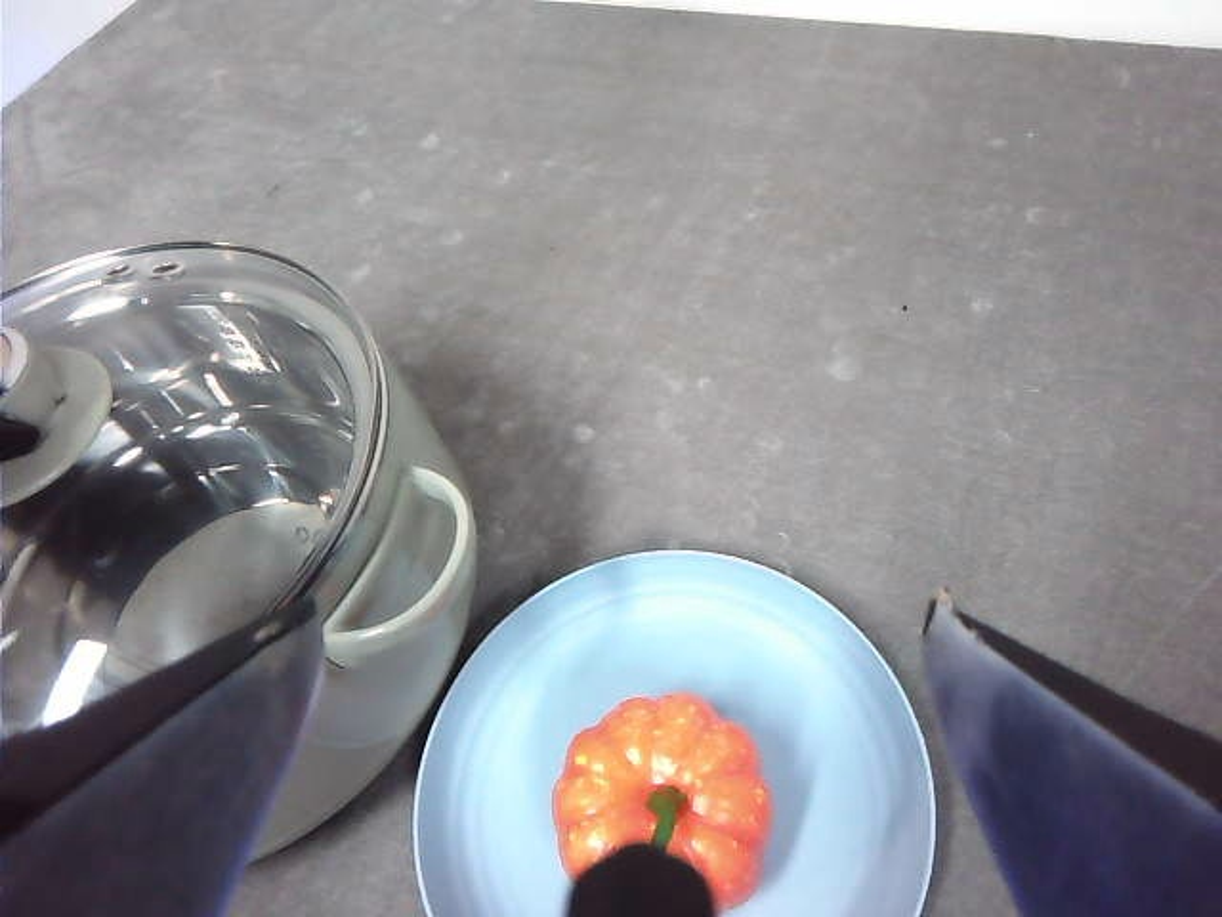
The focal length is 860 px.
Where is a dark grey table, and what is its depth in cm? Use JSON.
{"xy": [802, 249], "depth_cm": 52.5}
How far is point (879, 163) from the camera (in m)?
0.559
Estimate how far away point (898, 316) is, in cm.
48.4
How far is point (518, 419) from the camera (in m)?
0.480
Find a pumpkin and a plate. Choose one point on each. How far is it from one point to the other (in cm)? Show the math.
Pumpkin: at (661, 765), depth ≈ 30.5 cm
Plate: at (821, 667), depth ≈ 36.8 cm
Gap across the image ≈ 7.3 cm
Depth gap = 36.8 - 30.5 = 6.3 cm
Distance = √(gap across the image² + depth gap²) = √(7.3² + 6.3²) = 9.6 cm
